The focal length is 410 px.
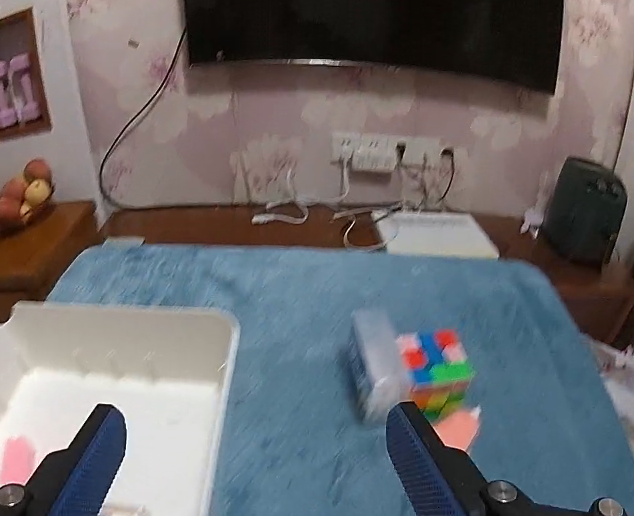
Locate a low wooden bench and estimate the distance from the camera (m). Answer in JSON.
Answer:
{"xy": [185, 221], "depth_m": 1.234}

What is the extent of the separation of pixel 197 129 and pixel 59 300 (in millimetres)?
854

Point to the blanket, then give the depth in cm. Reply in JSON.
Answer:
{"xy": [319, 495], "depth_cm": 27.6}

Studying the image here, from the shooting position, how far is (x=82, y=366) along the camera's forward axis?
1.124 ft

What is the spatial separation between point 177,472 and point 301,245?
88.3 centimetres

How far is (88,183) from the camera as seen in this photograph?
1136mm

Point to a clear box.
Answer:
(375, 368)

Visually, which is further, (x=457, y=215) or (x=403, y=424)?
(x=457, y=215)

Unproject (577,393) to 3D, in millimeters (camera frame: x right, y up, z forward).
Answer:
(287, -134, 362)

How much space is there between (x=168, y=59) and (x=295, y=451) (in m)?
1.11

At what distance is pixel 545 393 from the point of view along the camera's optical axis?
14.33 inches

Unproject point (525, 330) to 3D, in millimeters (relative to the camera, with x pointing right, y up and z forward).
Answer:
(250, -78, 440)

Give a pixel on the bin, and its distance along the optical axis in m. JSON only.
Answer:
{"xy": [212, 362], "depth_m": 0.339}

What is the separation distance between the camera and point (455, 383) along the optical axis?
314 mm

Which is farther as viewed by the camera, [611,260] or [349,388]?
[611,260]

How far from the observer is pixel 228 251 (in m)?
0.54

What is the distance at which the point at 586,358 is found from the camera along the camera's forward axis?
0.40m

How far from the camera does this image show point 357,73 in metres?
1.11

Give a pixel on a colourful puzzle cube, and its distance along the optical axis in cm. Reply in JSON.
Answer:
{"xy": [442, 372], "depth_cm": 31.9}

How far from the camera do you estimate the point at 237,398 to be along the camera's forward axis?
34.9 cm

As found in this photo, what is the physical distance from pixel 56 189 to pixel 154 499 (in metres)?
1.18

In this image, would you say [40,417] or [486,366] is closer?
[40,417]
